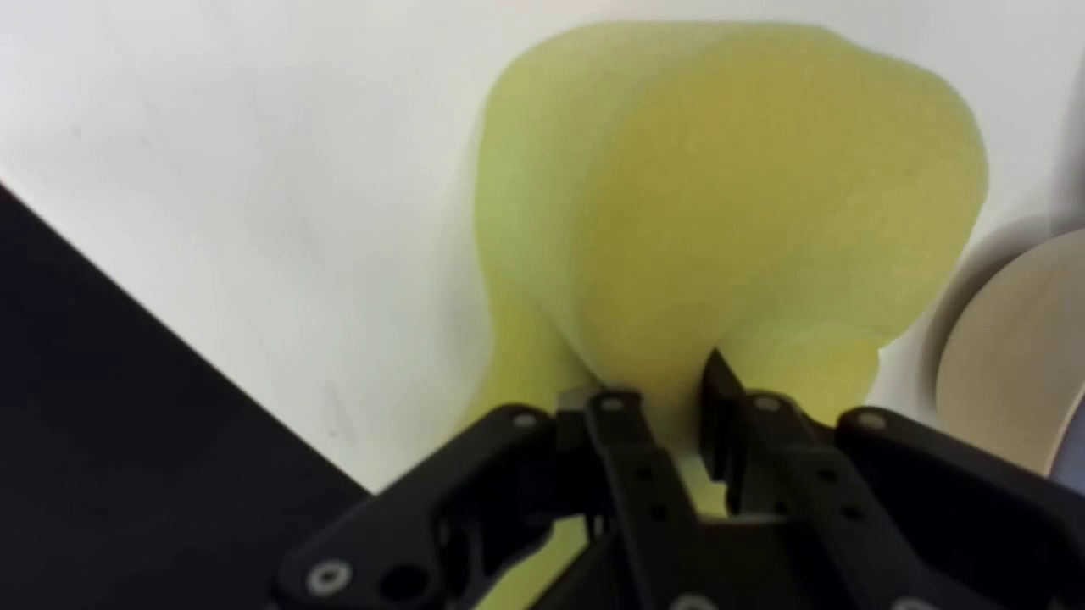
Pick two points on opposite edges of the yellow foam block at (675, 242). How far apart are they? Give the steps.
Actual size ≈ 12.5 cm
Edge pixels: (476, 236), (960, 251)
Size in the image = √((960 - 476)² + (251 - 236)²) = 484 px
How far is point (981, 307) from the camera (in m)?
0.265
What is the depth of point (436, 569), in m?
0.085
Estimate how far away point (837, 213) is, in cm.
13.3
